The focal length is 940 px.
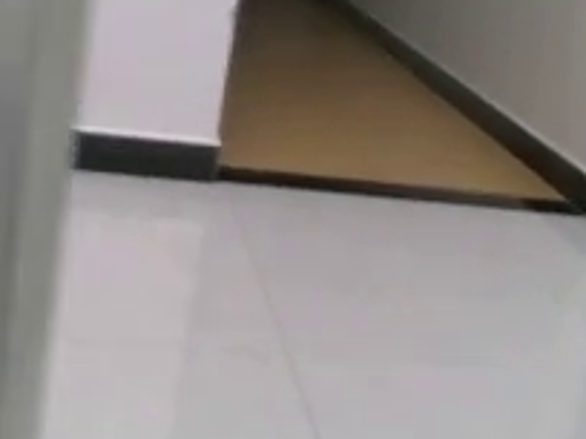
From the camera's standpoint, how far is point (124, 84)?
1766 mm

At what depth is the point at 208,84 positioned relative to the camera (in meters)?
1.82

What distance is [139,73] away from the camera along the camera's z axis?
1764 mm

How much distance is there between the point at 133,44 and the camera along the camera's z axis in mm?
1742
